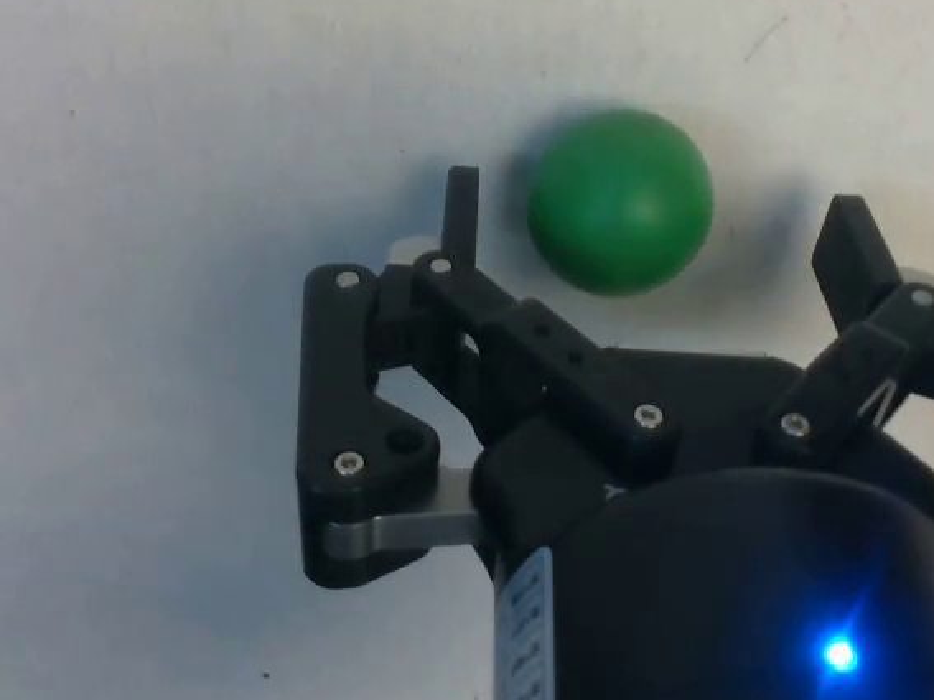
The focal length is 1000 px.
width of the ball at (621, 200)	4 cm
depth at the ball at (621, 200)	21 cm
